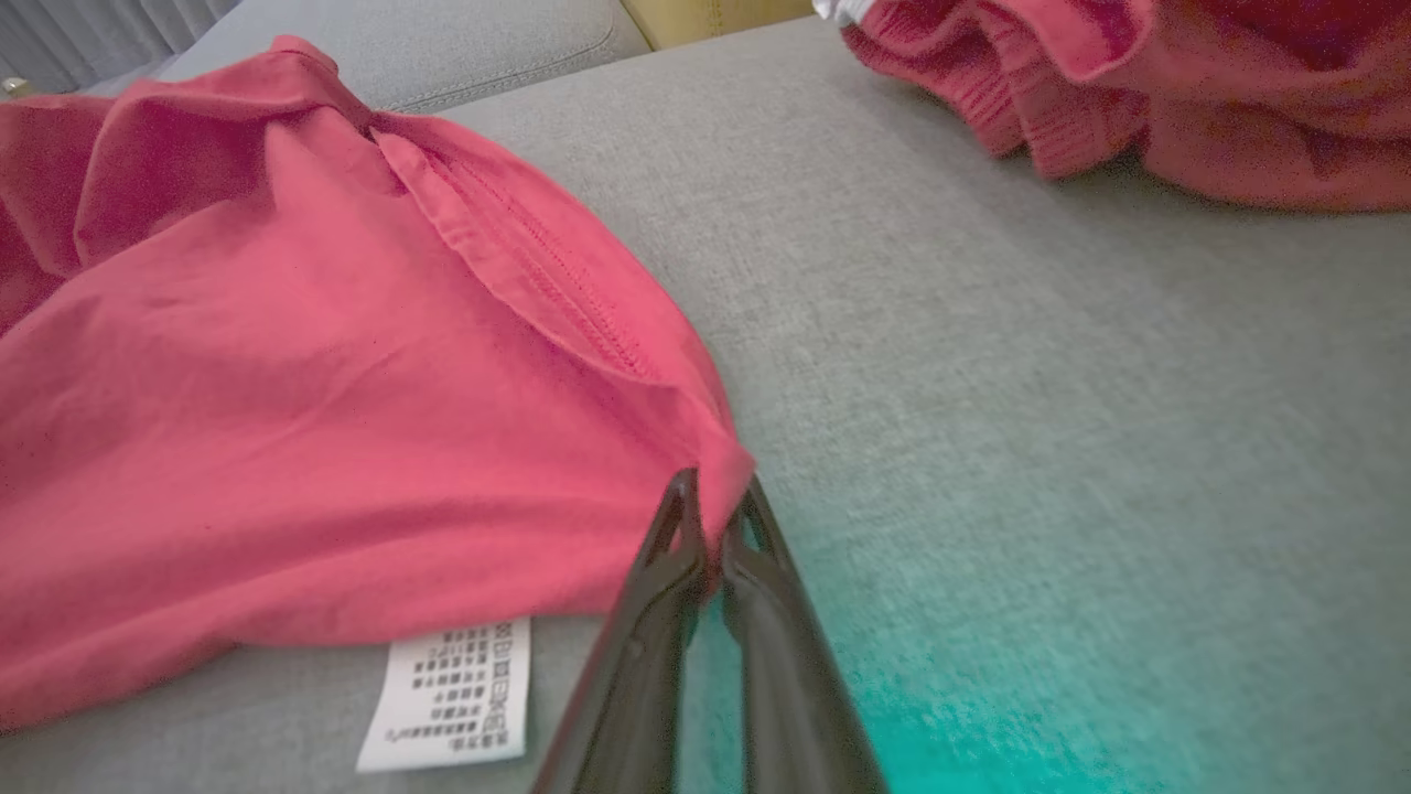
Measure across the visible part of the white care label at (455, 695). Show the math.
Actual size ≈ 2.7 cm
Edges: (377, 703), (529, 688)
Size in pixels = √((529 − 377)² + (703 − 688)²) = 153 px
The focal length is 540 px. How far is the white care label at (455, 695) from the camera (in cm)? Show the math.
Depth = focal length × actual size ÷ size in pixels = 540 × 2.7 ÷ 153 = 9.5 cm
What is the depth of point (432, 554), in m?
0.101
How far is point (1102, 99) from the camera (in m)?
0.116
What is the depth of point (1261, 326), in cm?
11.1
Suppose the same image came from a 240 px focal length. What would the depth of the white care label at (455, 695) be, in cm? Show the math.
Depth = focal length × actual size ÷ size in pixels = 240 × 2.7 ÷ 153 = 4.2 cm
